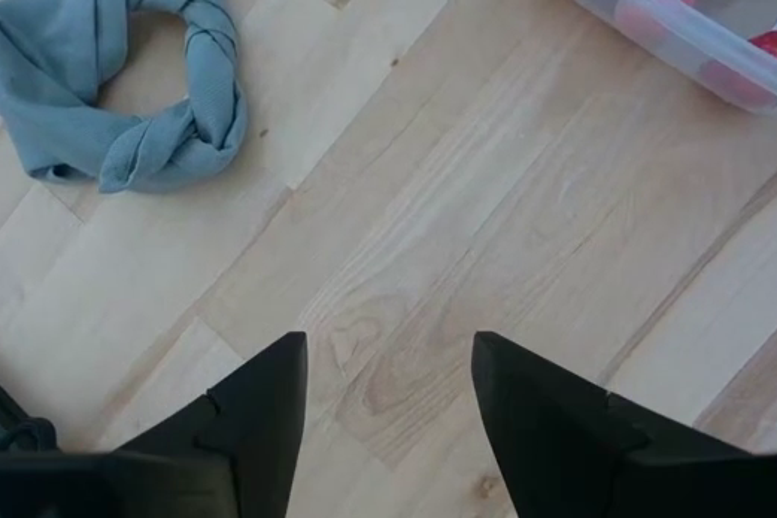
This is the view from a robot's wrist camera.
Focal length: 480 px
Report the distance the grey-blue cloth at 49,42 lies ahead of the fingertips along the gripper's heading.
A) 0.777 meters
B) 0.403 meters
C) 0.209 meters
C)
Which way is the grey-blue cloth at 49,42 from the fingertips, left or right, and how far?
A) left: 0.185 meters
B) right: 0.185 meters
A)
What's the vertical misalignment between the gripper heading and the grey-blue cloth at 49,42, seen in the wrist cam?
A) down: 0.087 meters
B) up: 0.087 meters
B)
